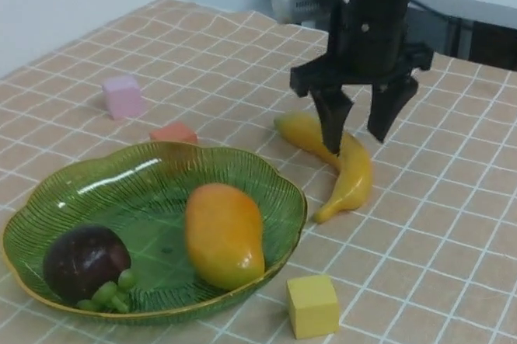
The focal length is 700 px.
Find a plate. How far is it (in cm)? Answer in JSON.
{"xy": [110, 188], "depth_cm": 67.8}
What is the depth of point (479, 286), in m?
0.624
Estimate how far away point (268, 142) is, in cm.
81.7
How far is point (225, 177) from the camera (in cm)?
68.9
